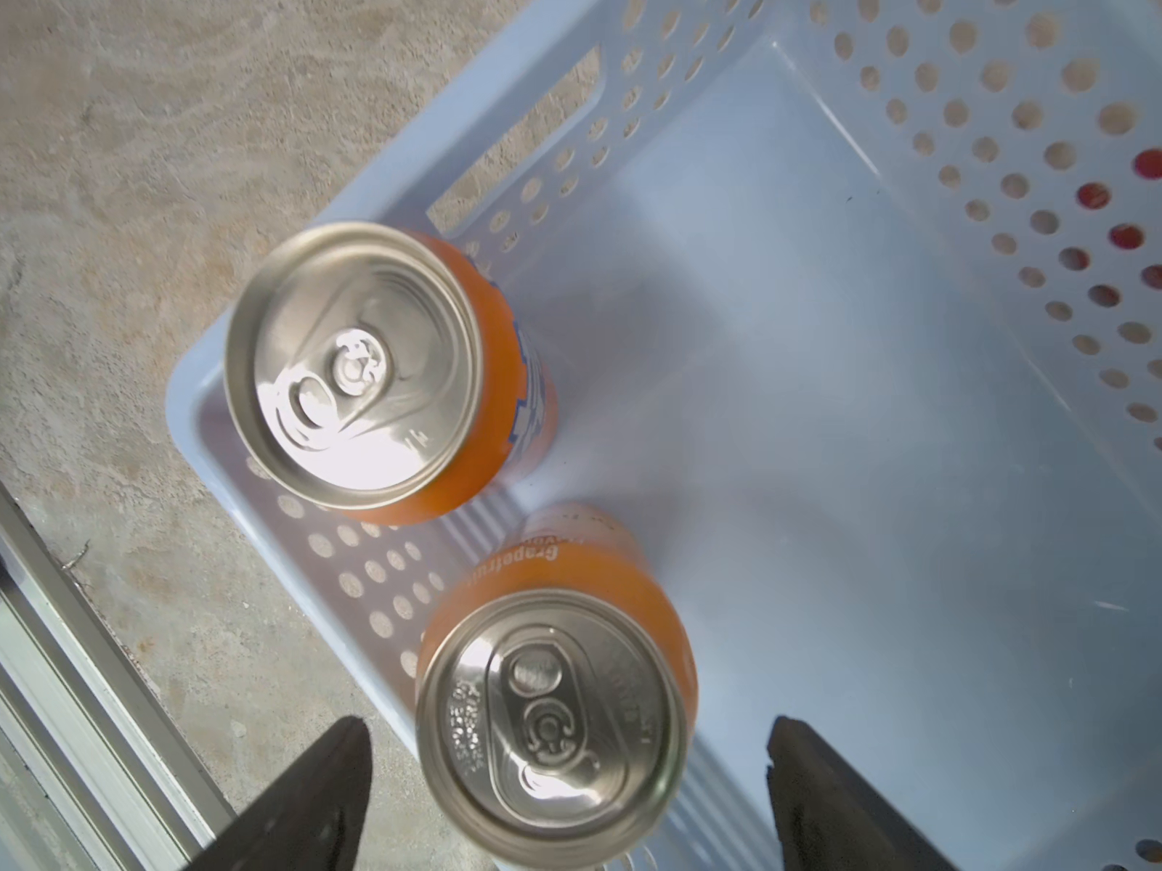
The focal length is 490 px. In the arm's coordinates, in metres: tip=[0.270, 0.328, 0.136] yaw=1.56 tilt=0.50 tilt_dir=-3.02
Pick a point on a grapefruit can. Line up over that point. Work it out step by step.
Grapefruit can: pixel (556, 710)
Spot straight below the gripper: (571, 733)
Gap right in the image: about -0.003 m
Gap up in the image: about 0.005 m
Image right, in the arm's axes = (cos(yaw), sin(yaw)) = (cos(1.56), sin(1.56)) = (0.011, 1.000)
Image up, in the arm's axes = (-sin(yaw), cos(yaw)) = (-1.000, 0.011)
Move = gap right * image right + gap up * image up = -0.003 * (0.011, 1.000) + 0.005 * (-1.000, 0.011) = (-0.005, -0.003) m
Goal = tip + move = (0.270, 0.328) + (-0.005, -0.003) = (0.265, 0.325) m
Length of the move = sqrt((-0.005)^2 + (-0.003)^2) = 0.006 m
Lined up to begin with (within 0.02 m)? 0.006 < 0.02, so yes
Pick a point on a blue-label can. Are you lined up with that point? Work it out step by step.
Blue-label can: pixel (353, 362)
Spot straight below the gripper: (571, 733)
Gap right in the image: about -0.046 m
Gap up in the image: about 0.070 m
Image right, in the arm's axes = (cos(yaw), sin(yaw)) = (cos(1.56), sin(1.56)) = (0.011, 1.000)
Image up, in the arm's axes = (-sin(yaw), cos(yaw)) = (-1.000, 0.011)
Move = gap right * image right + gap up * image up = -0.046 * (0.011, 1.000) + 0.070 * (-1.000, 0.011) = (-0.071, -0.045) m
Goal = tip + move = (0.270, 0.328) + (-0.071, -0.045) = (0.199, 0.283) m
Length of the move = sqrt((-0.071)^2 + (-0.045)^2) = 0.084 m
Lined up (within 0.02 m)? 0.084 >= 0.02, so no
